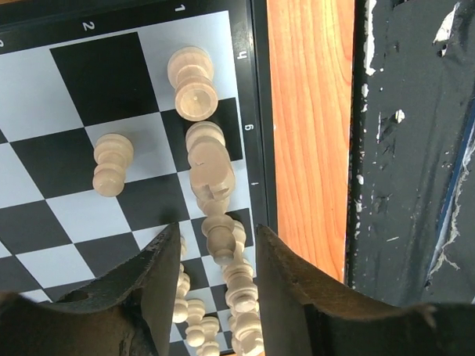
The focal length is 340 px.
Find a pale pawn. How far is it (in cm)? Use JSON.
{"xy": [195, 336], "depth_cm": 21.1}
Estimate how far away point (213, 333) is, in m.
0.238
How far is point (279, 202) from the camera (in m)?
0.205
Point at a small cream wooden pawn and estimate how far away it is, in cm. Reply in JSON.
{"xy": [114, 150], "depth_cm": 13.7}
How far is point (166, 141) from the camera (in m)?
0.148
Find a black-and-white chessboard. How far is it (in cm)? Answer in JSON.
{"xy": [4, 99], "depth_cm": 12.6}
